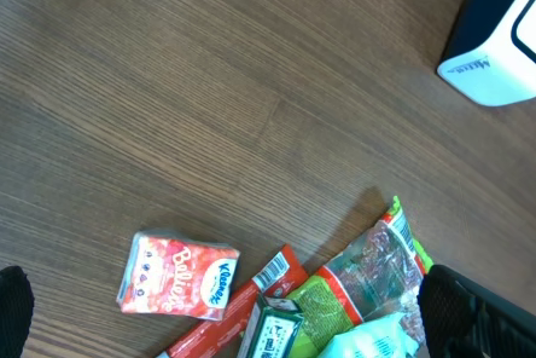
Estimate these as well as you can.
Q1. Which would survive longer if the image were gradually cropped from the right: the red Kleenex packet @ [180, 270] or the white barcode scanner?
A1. the red Kleenex packet

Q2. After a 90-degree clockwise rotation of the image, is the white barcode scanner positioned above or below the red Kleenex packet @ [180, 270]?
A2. below

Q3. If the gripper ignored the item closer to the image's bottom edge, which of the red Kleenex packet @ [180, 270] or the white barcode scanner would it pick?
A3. the white barcode scanner

